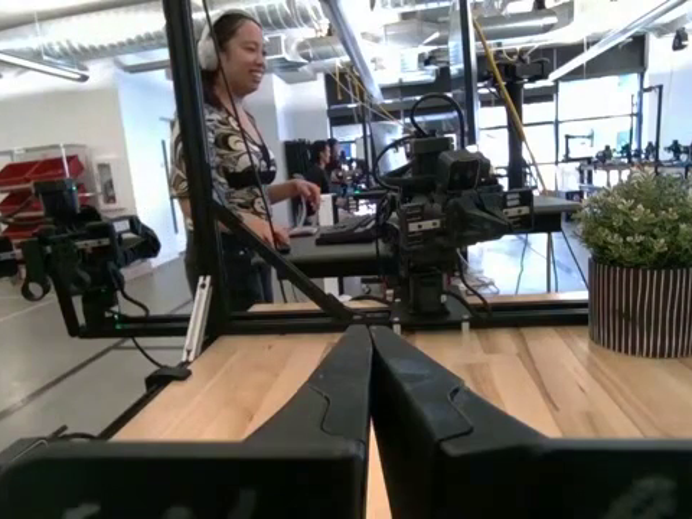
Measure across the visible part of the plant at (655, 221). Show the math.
True span ~ 11.6 cm
Opposite edges: (655, 176), (655, 267)
Span in the image = 267 - 176 = 91 px
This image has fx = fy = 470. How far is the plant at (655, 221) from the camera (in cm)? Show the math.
Depth = focal length * true span / span in the image = 470 * 11.6 / 91 = 59.9 cm
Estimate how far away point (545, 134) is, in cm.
481.1
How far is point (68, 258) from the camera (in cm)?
78.9
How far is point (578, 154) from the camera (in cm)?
480.2
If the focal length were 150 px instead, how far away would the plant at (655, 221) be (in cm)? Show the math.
Depth = focal length * true span / span in the image = 150 * 11.6 / 91 = 19.1 cm
